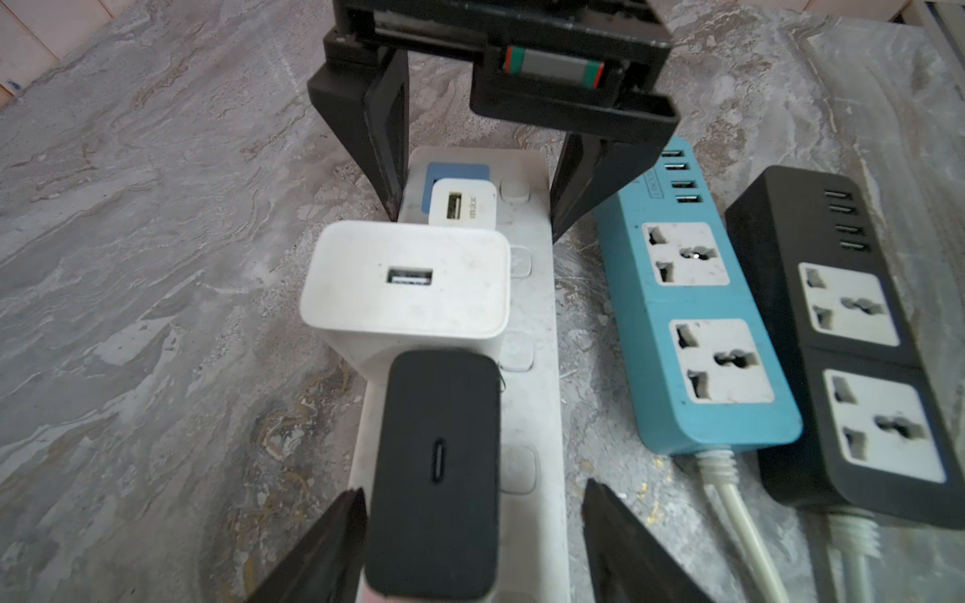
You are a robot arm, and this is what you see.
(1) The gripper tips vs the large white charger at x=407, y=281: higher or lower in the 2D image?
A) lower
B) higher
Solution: A
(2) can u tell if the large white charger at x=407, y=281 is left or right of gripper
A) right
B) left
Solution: B
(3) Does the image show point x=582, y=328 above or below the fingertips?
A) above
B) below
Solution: A
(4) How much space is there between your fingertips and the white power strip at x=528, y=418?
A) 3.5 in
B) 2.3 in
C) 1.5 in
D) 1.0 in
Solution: C
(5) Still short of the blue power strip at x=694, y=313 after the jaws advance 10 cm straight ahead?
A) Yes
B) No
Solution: B
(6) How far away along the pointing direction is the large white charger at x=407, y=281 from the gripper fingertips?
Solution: 0.7 in
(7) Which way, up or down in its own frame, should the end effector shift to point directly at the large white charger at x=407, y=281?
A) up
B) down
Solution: A
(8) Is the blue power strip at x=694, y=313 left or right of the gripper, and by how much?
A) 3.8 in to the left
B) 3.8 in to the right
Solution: B
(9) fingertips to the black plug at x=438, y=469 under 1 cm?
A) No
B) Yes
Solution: A
